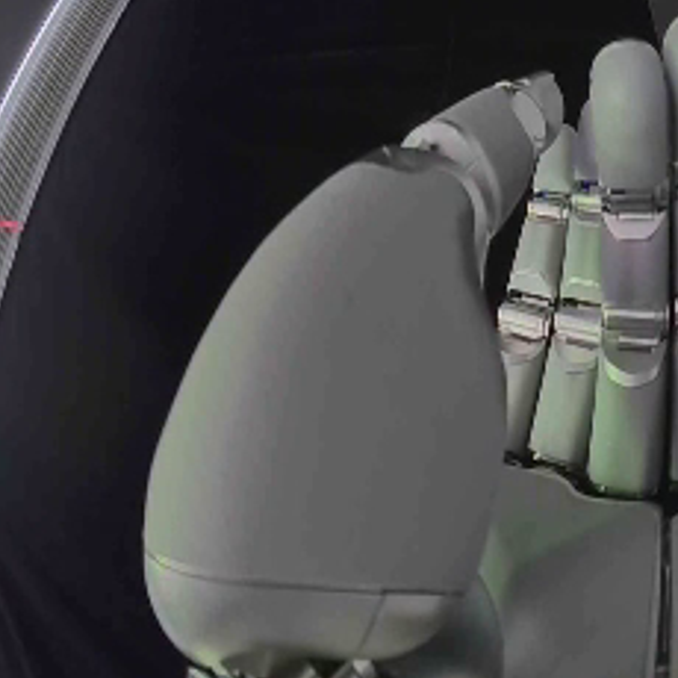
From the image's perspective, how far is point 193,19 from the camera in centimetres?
101.8

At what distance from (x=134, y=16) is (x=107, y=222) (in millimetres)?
660

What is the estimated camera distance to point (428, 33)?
749 millimetres

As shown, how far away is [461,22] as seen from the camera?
0.727m

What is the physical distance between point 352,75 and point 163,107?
0.539 metres

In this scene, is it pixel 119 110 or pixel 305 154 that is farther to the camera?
pixel 119 110

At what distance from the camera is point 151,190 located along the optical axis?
927 millimetres

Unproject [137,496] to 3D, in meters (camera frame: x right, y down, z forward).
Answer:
(-0.439, 0.280, 0.823)

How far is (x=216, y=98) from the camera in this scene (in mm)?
910

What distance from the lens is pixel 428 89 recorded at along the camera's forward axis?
0.727m

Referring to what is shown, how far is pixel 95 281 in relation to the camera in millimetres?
943

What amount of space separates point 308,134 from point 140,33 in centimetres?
79.6

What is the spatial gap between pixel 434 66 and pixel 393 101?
0.364ft

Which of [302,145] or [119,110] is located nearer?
[302,145]

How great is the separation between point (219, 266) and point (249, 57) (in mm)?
443

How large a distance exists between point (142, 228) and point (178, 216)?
0.111 m

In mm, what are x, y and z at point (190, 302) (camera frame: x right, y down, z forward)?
(-314, -52, 833)

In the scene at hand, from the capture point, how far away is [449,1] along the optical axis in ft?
2.448

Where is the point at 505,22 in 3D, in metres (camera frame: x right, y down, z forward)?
(0.343, -0.549, 0.692)

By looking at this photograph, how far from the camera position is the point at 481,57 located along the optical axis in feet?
2.294
